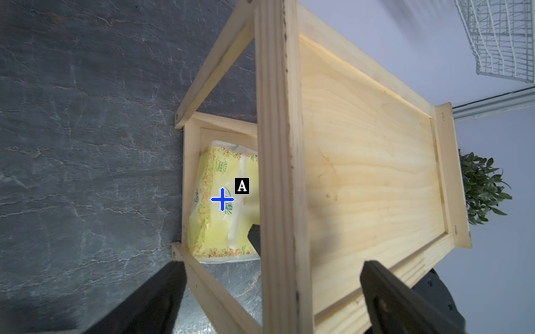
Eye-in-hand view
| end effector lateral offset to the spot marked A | Left 58 millimeters. |
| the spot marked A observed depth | 232 millimeters. |
